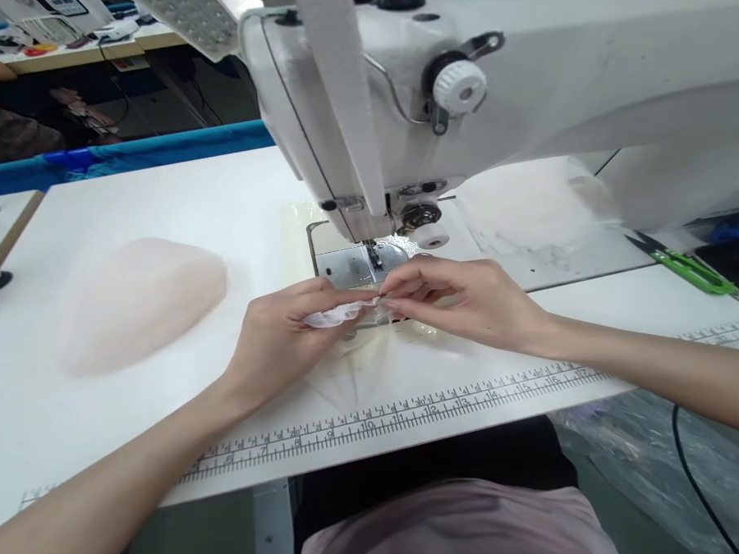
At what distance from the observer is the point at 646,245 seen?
10.01 inches

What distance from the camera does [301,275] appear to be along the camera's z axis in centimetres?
29.0

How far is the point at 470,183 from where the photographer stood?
1.043 feet

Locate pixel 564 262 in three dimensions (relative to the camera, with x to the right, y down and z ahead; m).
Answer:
(0.200, -0.019, 0.254)

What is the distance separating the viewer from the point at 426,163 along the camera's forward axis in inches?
4.81

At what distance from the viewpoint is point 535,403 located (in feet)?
0.638

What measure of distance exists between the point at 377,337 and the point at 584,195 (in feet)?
1.025

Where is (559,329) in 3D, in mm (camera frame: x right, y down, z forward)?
(123, 45, 161)

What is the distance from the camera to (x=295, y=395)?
226 mm

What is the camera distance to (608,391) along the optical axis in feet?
0.628

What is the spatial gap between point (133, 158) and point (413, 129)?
67.5 centimetres

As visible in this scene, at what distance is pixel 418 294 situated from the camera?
0.686 feet

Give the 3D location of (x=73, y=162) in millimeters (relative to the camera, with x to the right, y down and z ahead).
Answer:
(-522, -270, 507)

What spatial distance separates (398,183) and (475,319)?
117 millimetres

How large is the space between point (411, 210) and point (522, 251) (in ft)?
0.578

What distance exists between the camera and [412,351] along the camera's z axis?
228 mm

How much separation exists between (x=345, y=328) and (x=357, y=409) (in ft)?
0.306
